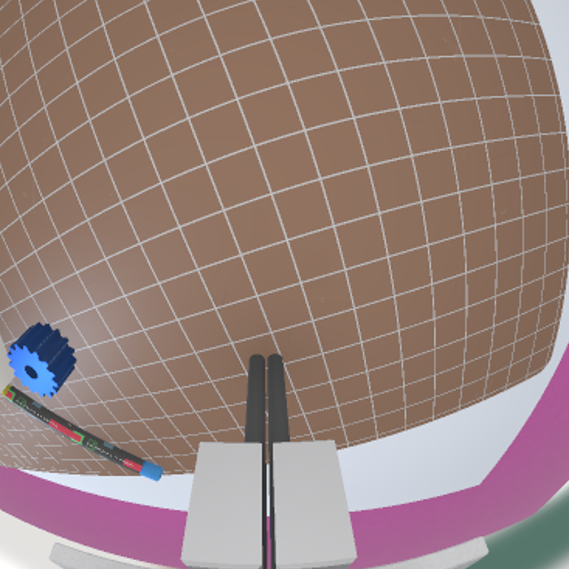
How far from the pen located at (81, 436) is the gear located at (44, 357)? 2.9in.
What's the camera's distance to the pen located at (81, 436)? 5.7in.
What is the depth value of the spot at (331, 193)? 4.0in.
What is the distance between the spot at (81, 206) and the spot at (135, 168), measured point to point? 1.1in.
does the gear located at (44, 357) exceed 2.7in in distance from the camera Yep.
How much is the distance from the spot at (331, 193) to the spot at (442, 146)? 1.8in.
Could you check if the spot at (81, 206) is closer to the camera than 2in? Nope.
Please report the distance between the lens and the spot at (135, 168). 3.7in.
